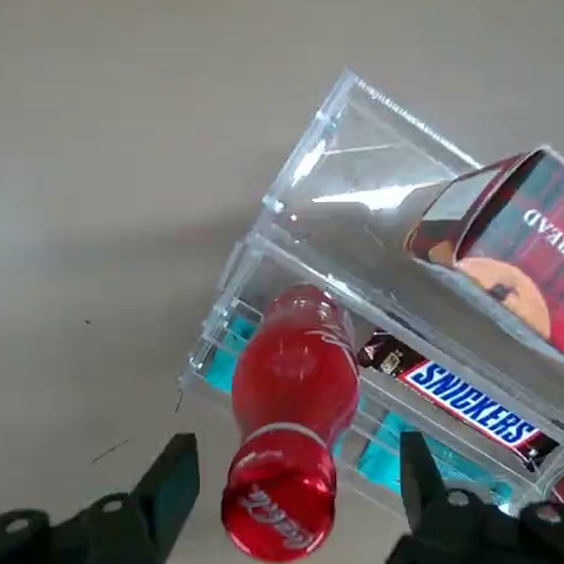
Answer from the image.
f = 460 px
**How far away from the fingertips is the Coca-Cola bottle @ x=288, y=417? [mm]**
roughly 30 mm

